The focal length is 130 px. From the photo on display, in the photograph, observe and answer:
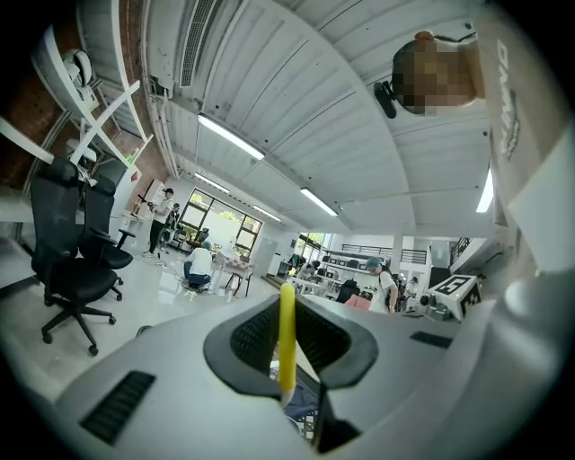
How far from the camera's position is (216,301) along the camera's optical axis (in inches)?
82.59

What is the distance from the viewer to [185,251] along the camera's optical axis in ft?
14.574

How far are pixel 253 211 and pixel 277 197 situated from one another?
1253 millimetres

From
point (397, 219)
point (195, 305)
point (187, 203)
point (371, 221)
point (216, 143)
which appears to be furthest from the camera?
point (187, 203)

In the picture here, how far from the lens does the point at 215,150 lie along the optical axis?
8.885 feet

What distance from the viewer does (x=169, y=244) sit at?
164.00 inches

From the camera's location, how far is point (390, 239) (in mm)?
4309

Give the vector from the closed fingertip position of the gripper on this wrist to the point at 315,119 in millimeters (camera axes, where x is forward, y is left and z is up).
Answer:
(1385, -396, 1508)

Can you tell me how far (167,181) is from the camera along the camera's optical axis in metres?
3.781

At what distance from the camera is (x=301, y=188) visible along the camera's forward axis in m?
2.621

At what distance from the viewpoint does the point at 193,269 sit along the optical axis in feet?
6.525

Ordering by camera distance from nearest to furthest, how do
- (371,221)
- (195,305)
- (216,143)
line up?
(195,305)
(216,143)
(371,221)

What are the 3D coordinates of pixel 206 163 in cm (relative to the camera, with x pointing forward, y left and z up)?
(329.0, 223.9, 183.5)

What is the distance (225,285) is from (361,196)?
379.2cm

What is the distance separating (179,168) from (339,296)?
6417 mm

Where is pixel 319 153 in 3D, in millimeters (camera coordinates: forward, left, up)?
(2039, -562, 1257)

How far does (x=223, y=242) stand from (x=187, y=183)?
2536mm

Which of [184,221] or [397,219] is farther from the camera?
[184,221]

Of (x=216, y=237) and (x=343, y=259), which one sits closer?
(x=343, y=259)

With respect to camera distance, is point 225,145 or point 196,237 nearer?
point 225,145

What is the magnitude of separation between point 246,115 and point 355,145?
5.566ft

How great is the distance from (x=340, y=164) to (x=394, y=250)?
8.545 feet

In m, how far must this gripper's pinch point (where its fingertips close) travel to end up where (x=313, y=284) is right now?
3.314

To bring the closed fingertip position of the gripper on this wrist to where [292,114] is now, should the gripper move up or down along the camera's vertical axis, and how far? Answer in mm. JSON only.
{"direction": "up", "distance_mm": 1611}

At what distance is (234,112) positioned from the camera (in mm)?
1665

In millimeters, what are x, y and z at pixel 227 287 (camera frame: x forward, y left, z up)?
(2949, 1383, -1422)

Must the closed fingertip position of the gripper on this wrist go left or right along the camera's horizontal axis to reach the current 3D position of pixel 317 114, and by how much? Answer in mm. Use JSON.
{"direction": "right", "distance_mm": 403}
